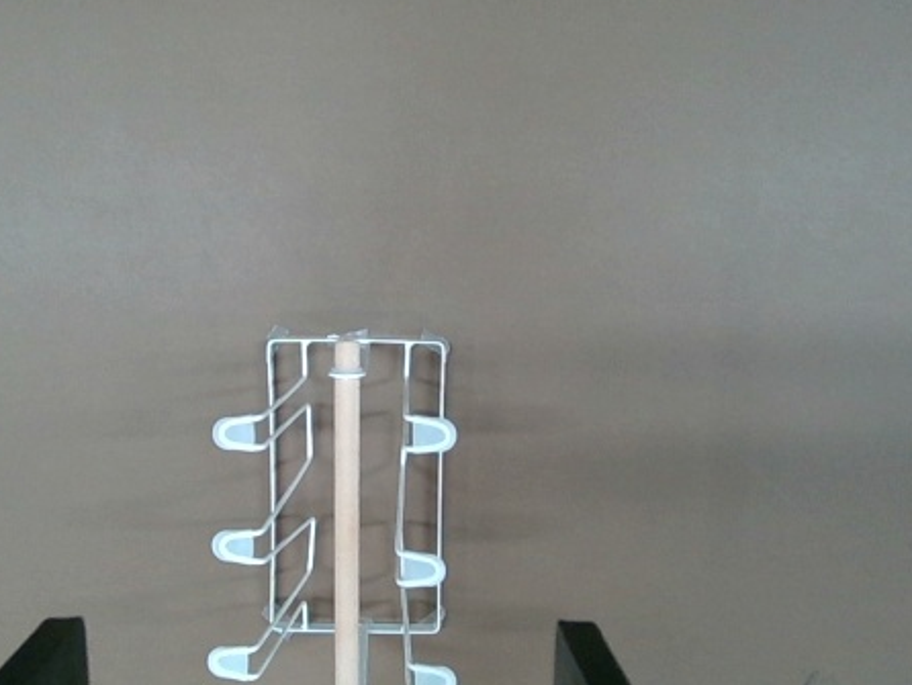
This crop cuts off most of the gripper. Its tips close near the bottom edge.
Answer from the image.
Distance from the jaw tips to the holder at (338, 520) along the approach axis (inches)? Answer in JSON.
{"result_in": 10.5}
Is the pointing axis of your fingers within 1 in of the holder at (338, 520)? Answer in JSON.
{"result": false}
